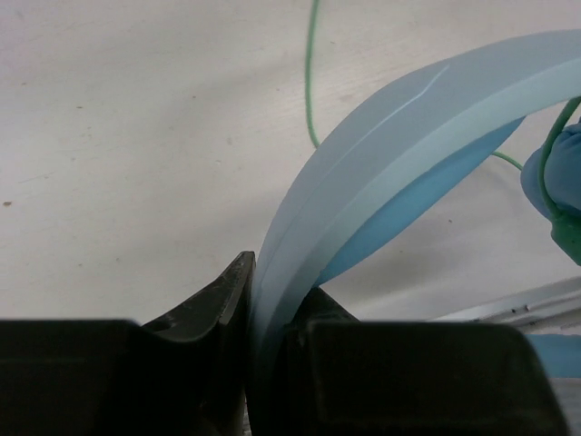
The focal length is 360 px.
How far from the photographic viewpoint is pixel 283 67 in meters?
0.288

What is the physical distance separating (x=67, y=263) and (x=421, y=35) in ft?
1.174

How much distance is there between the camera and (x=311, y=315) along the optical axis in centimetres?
8.2

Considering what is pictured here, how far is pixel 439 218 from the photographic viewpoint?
0.311m

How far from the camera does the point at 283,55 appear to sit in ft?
0.941

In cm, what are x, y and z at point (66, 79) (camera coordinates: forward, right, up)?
(28.7, -17.7, 11.6)

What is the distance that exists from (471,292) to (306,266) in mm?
302

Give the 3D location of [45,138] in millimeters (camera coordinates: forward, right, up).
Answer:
(295, -199, 69)

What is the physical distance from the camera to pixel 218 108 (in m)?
0.293

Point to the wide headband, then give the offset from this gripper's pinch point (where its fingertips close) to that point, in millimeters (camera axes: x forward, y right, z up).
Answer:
(390, 154), offset (-77, 27, 30)

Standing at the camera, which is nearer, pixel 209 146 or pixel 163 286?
pixel 209 146

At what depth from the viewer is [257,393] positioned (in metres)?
0.091

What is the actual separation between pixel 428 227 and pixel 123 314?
0.285 m

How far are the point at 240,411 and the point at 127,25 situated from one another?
299 mm

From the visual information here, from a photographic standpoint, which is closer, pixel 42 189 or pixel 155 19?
pixel 155 19

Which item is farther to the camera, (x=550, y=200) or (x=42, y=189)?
(x=42, y=189)

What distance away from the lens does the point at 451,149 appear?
0.070 metres

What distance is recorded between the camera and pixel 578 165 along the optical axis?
11.1cm
